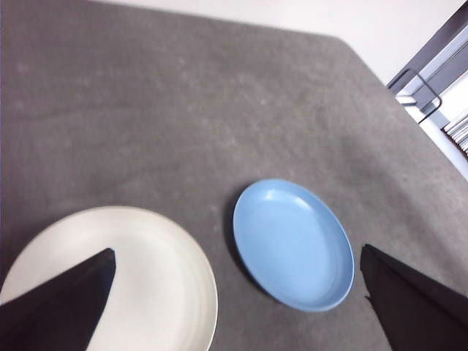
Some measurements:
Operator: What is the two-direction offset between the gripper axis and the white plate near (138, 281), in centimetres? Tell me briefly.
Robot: The offset is 11.3cm to the left and 16.8cm down.
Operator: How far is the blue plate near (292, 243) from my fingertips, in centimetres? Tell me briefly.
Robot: It measures 38.7cm.
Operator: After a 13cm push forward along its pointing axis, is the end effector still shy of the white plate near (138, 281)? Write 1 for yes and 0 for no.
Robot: 1
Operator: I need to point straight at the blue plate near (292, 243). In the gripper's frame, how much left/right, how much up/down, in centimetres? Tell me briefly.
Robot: Go 7.9cm to the right and 19.6cm down.
